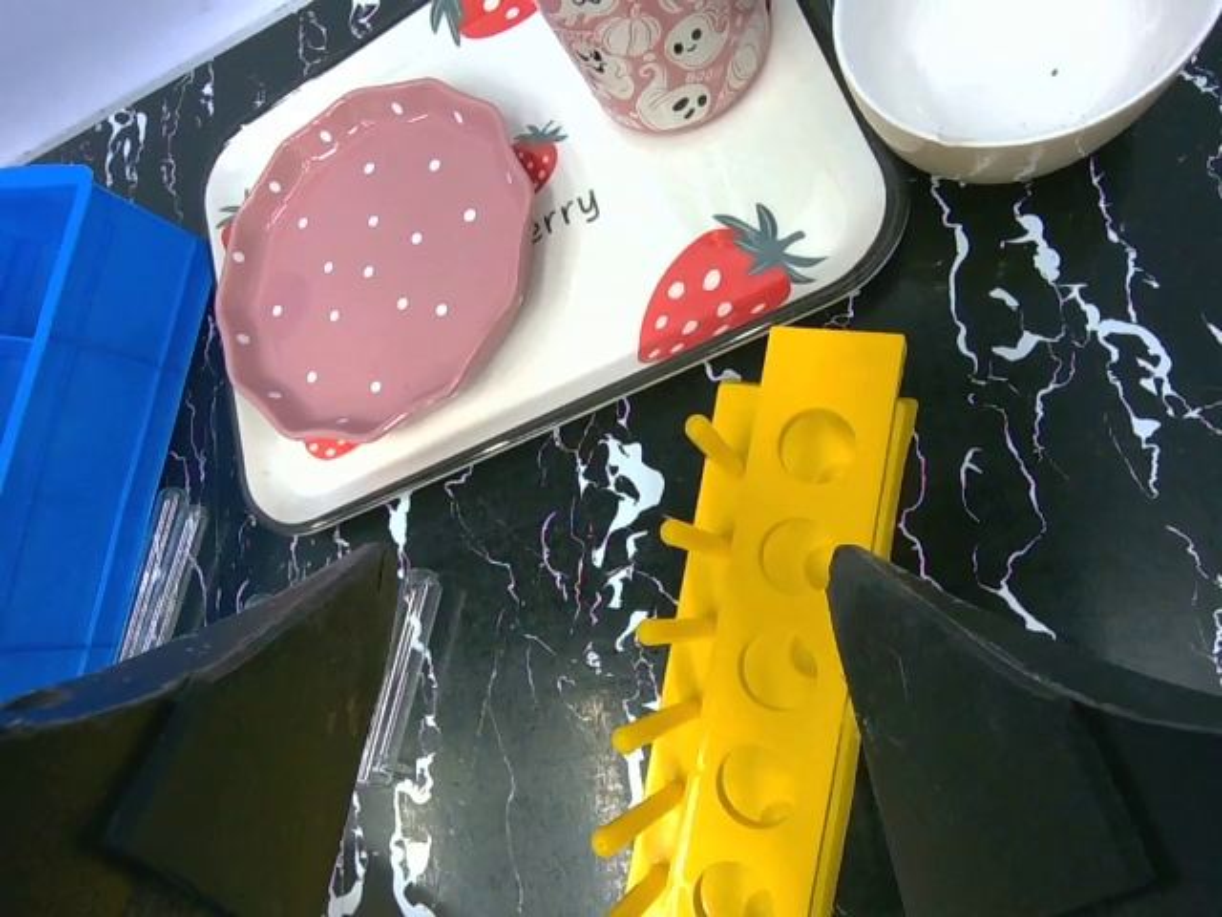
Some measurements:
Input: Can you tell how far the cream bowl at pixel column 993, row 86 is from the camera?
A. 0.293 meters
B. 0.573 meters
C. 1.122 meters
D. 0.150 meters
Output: A. 0.293 meters
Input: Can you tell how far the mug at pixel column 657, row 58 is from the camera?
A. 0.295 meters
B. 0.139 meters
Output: A. 0.295 meters
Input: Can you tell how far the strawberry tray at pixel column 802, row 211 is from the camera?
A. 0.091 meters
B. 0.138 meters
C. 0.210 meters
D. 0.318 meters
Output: D. 0.318 meters
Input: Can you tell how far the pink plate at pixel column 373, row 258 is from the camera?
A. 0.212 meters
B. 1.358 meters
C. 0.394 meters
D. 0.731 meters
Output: C. 0.394 meters
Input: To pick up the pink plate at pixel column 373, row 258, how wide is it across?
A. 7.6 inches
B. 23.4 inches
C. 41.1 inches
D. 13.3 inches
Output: A. 7.6 inches
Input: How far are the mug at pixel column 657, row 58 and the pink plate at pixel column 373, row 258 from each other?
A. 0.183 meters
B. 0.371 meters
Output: A. 0.183 meters
